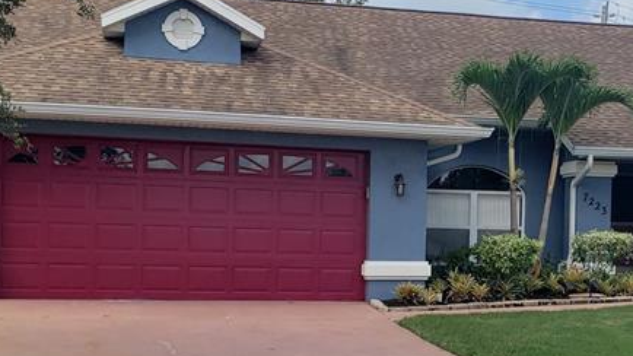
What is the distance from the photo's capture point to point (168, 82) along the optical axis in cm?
1492

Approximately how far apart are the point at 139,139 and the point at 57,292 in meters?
2.44

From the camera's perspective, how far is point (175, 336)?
11643 mm

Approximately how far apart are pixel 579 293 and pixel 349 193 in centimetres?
391

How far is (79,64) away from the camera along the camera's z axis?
49.9 ft

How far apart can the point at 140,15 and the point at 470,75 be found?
5.07 metres

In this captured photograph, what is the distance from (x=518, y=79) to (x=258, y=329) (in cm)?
567

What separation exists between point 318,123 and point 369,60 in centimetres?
484

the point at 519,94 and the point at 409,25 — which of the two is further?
the point at 409,25

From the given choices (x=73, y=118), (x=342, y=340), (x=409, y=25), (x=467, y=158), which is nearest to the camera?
(x=342, y=340)

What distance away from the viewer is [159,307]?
1396 cm

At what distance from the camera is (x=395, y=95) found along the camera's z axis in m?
16.6

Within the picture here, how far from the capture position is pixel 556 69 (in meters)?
14.7

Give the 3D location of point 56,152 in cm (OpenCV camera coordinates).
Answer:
(-358, -33, 1456)

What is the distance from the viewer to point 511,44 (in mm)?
20171

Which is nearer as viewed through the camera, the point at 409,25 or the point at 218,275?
the point at 218,275

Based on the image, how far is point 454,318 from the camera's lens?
12793mm

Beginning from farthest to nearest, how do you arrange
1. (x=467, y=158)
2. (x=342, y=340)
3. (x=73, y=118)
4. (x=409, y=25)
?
1. (x=409, y=25)
2. (x=467, y=158)
3. (x=73, y=118)
4. (x=342, y=340)

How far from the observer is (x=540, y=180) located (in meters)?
17.2

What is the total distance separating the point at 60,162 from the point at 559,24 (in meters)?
11.9

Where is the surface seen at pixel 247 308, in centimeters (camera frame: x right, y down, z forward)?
(-95, 183, 1407)

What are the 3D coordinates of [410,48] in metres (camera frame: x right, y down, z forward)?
(1.87, -2.54, 19.73)
